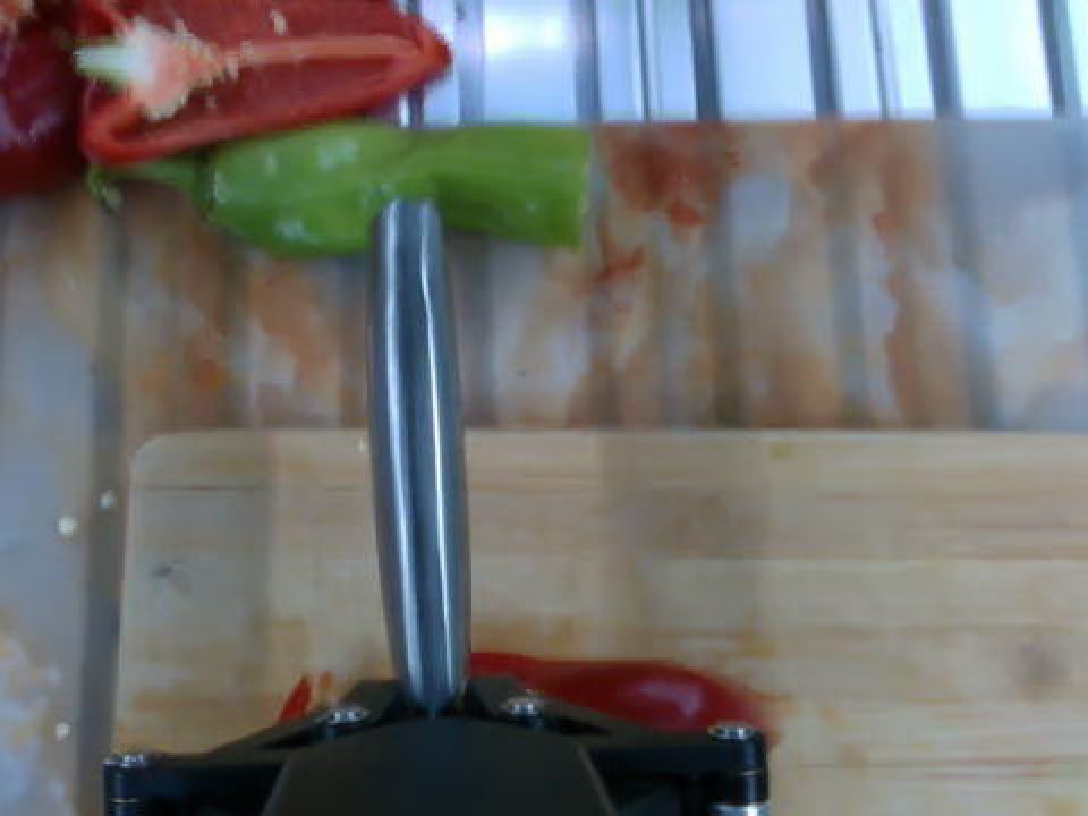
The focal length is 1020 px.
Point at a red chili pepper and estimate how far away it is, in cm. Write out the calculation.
Pixel: (232, 69)
Opposite edges: (119, 82), (422, 82)
Span in the image = 422 − 119 = 303 px
Real span ≈ 10.0 cm
Depth = focal length × real span / span in the image = 1020 × 10.0 / 303 = 33.7 cm
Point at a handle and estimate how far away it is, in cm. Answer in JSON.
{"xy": [418, 431], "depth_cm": 15.4}
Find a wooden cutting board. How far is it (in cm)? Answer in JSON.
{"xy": [905, 576], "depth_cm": 30.4}
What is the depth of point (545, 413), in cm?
33.0
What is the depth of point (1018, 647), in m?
0.30
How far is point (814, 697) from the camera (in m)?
0.30
